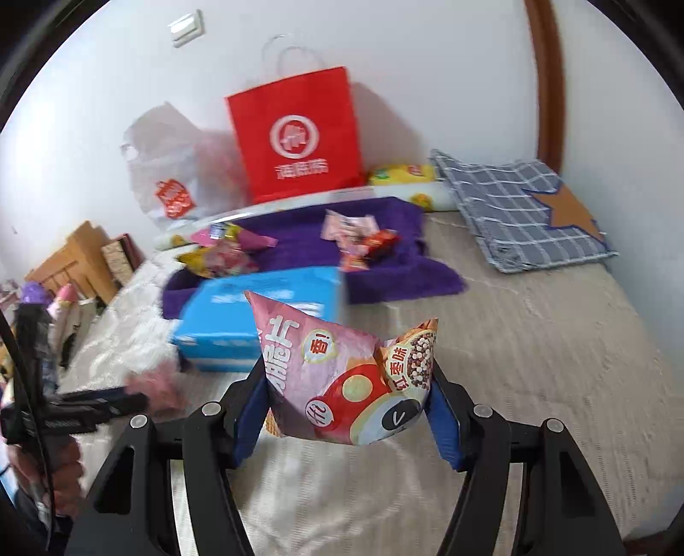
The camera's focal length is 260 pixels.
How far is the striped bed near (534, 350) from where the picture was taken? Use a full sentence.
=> By my estimate, the striped bed near (534, 350) is 20.1 cm from the camera.
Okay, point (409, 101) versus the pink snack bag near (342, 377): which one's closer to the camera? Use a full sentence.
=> Between point (409, 101) and the pink snack bag near (342, 377), the one more in the foreground is the pink snack bag near (342, 377).
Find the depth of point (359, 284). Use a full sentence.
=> The camera sees point (359, 284) at a depth of 26.9 cm.
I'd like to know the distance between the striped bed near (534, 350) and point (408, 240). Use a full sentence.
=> The distance of the striped bed near (534, 350) from point (408, 240) is about 18.5 cm.
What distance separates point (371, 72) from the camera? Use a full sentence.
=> From where the picture was taken, point (371, 72) is about 40.4 cm away.
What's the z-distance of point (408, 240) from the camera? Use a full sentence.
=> The z-distance from the camera to point (408, 240) is 29.7 cm.
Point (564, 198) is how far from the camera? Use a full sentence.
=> The depth of point (564, 198) is 33.8 cm.
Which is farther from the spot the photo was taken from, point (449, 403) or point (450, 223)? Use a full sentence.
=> As for point (449, 403) and point (450, 223), the farther away is point (450, 223).
